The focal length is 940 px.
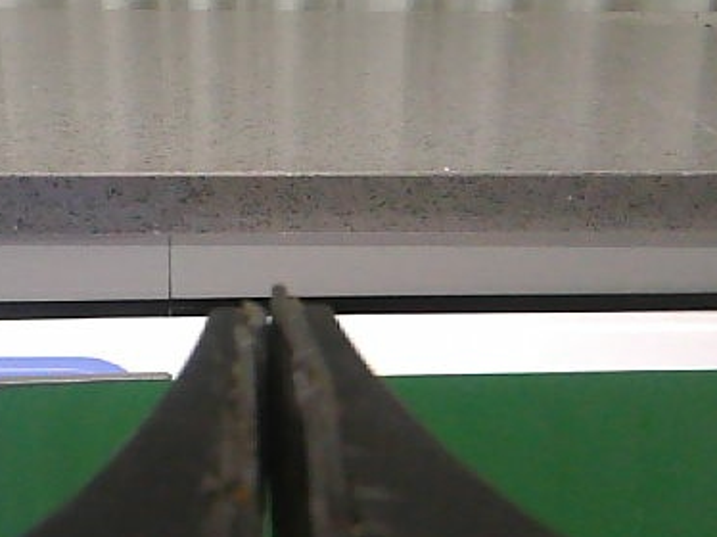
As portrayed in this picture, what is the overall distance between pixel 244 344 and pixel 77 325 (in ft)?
1.590

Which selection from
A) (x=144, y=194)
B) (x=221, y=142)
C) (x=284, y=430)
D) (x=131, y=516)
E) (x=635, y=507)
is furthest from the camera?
(x=221, y=142)

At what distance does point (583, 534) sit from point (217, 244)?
311 millimetres

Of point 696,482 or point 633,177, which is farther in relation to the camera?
point 633,177

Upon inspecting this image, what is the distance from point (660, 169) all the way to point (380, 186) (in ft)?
0.569

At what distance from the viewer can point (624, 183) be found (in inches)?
23.43

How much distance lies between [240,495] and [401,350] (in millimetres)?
489

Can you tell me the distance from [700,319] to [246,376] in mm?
543

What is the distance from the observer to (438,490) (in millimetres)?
77

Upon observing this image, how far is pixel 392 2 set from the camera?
1.091 m

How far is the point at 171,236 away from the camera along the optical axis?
572 millimetres

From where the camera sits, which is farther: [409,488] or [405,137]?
[405,137]

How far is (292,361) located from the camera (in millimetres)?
102

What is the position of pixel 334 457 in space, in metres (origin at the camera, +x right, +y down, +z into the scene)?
(-0.002, 0.016, 0.082)

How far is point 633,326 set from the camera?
1.917 ft

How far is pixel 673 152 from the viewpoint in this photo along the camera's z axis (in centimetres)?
63.3

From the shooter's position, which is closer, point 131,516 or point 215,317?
point 131,516

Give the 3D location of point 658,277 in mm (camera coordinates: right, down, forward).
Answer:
(190, 4, 630)

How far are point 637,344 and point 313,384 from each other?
1.635 feet

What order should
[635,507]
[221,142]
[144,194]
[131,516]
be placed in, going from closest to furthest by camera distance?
[131,516]
[635,507]
[144,194]
[221,142]

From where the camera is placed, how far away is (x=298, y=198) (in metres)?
0.570

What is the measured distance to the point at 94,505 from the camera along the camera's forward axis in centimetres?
7.3

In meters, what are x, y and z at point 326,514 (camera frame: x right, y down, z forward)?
(-0.003, 0.019, 0.077)
